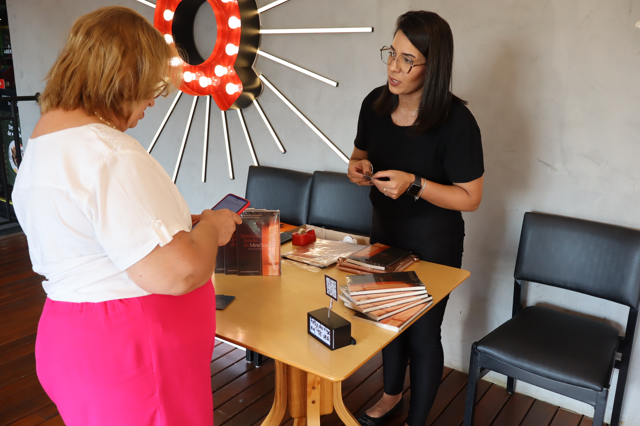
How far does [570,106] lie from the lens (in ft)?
6.99

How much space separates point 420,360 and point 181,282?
1173mm

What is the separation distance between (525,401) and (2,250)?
4152 mm

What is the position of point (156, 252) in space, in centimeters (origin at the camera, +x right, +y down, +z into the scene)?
(-33, 8, 99)

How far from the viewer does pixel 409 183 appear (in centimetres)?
173

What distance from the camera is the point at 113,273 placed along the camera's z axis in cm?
108

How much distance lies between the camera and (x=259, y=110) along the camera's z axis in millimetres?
3129

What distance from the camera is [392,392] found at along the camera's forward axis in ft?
7.14

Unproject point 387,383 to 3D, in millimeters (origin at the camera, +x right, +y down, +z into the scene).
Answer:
(296, 744, 2171)

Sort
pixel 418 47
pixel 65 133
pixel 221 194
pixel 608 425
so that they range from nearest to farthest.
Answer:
pixel 65 133
pixel 418 47
pixel 608 425
pixel 221 194

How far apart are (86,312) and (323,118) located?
1997mm

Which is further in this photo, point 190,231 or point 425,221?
point 425,221

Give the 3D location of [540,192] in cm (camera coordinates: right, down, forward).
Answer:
(101, -9, 227)

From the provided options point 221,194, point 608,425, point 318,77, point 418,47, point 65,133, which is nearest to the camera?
point 65,133

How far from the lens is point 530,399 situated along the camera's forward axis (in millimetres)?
2397

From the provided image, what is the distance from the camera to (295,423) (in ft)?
6.83

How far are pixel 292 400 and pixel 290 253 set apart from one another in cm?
55

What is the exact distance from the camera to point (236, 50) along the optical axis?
2.98 metres

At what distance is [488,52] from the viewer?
2261 mm

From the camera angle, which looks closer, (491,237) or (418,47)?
(418,47)

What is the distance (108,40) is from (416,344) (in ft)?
4.81

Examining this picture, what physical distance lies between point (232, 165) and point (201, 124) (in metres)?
0.37
